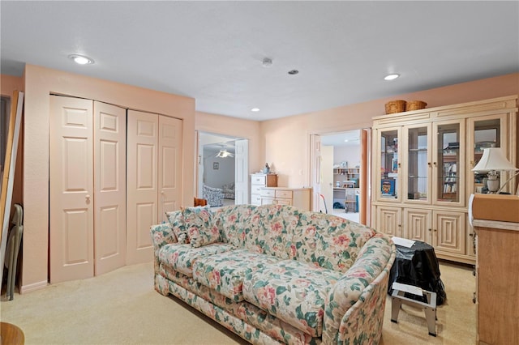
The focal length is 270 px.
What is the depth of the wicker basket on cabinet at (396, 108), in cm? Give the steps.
Edges: (384, 108), (406, 105)
Actual span: about 30.4 cm
Apparent span = sqrt((406 - 384)^2 + (108 - 105)^2) = 22 px
Depth = focal length * actual span / apparent span = 270 * 30.4 / 22 = 373.1 cm
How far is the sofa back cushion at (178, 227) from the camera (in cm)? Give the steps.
Edges: (173, 211), (182, 243)
Actual span: about 34.4 cm
Apparent span = sqrt((182 - 173)^2 + (243 - 211)^2) = 33 px
Depth = focal length * actual span / apparent span = 270 * 34.4 / 33 = 281.5 cm
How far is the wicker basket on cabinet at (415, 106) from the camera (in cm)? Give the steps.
Edges: (405, 106), (427, 103)
Actual span: about 28.8 cm
Apparent span = sqrt((427 - 405)^2 + (106 - 103)^2) = 22 px
Depth = focal length * actual span / apparent span = 270 * 28.8 / 22 = 353.5 cm
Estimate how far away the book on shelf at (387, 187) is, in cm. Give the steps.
Edges: (388, 178), (388, 195)
Actual span: about 25.2 cm
Apparent span = 195 - 178 = 17 px
Depth = focal length * actual span / apparent span = 270 * 25.2 / 17 = 400.2 cm
